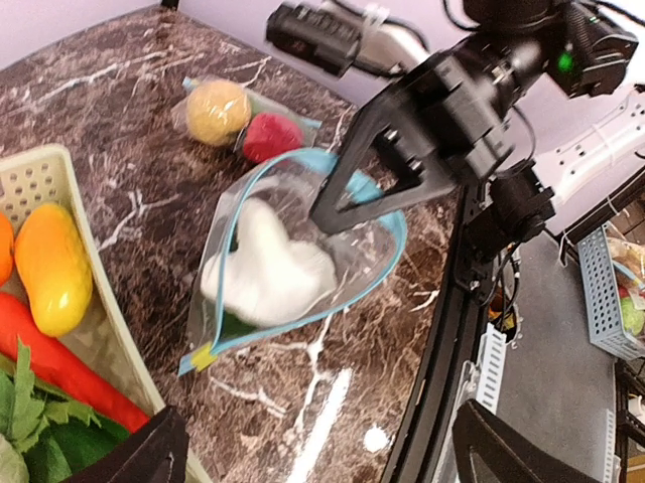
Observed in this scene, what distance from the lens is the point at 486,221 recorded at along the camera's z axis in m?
0.43

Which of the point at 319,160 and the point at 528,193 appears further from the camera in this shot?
the point at 528,193

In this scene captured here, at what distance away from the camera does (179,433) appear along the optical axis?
8.1 cm

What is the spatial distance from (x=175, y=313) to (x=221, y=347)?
127 mm

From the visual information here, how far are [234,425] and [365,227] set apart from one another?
188 mm

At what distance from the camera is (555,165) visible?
34.2 cm

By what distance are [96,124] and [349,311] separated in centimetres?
36.7

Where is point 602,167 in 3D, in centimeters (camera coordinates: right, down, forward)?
(34.5, -9.0, 30.7)

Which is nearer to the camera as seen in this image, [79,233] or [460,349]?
[79,233]

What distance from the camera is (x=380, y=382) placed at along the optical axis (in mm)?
315

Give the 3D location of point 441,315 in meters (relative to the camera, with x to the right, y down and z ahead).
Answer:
(0.154, 0.087, 0.391)

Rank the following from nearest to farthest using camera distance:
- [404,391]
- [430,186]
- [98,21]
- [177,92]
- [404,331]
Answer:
[430,186], [404,391], [404,331], [177,92], [98,21]

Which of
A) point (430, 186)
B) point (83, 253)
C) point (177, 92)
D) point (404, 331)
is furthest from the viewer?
point (177, 92)

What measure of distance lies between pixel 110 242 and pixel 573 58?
40.0cm

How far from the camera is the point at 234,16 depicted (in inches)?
23.37

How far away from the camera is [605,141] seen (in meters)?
0.30

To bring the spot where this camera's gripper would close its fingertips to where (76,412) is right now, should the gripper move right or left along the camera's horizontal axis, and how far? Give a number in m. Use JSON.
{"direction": "left", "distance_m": 0.132}

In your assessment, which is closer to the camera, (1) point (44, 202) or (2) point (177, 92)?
(1) point (44, 202)

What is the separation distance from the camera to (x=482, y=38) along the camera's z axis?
175mm

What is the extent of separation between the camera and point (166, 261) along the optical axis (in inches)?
11.78

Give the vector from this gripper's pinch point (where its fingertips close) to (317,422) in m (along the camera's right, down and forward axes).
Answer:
(0.001, 0.102, 0.181)

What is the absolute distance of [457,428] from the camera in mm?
82

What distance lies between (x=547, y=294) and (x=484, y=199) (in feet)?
0.68

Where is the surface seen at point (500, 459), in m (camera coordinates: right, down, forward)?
(0.043, 0.050, 0.060)

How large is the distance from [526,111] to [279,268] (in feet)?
1.85

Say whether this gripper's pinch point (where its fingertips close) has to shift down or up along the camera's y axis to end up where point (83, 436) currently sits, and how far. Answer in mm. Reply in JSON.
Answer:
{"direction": "down", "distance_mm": 68}

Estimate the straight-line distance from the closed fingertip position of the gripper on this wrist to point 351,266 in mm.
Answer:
118
